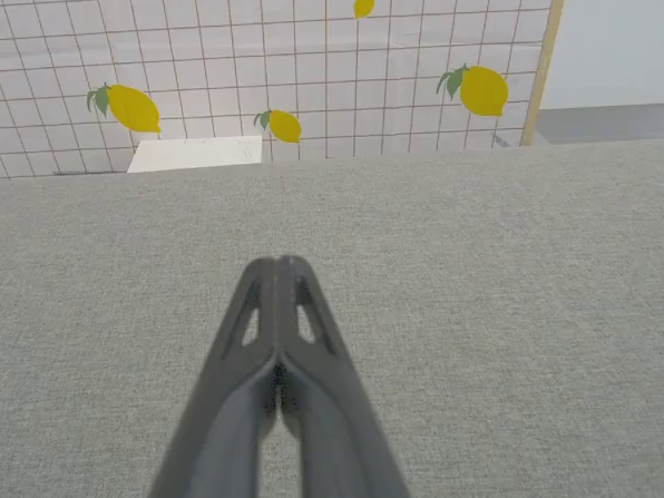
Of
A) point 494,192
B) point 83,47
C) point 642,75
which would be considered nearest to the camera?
point 494,192

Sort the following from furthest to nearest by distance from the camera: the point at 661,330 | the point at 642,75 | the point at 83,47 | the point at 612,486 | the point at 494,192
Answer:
the point at 642,75 > the point at 83,47 > the point at 494,192 > the point at 661,330 > the point at 612,486

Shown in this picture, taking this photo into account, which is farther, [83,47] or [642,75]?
[642,75]

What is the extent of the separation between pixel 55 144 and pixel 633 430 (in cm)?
97.3

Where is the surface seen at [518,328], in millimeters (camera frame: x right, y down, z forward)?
(94, 40, 293)

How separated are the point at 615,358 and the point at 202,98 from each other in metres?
0.786

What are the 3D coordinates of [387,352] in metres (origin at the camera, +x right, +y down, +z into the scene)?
(0.027, 0.052, 0.279)

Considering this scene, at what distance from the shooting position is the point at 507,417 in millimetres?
252

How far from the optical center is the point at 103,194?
0.411m

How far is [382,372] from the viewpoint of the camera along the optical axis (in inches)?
10.59

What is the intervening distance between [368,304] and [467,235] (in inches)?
3.58

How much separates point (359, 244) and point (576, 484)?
0.567 ft

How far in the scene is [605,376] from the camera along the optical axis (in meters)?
0.271

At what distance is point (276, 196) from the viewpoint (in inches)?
15.83

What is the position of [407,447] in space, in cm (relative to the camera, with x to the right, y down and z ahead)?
(3.2, 8.5, 23.9)

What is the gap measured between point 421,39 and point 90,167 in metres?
0.628

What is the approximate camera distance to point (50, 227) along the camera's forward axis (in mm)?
372

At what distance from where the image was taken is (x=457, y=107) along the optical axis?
96.2cm

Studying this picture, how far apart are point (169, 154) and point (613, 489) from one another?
83.3 cm

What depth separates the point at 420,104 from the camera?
0.950 meters

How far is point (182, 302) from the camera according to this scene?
0.307 metres

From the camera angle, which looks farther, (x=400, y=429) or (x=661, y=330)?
(x=661, y=330)

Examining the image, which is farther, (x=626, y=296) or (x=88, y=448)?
(x=626, y=296)
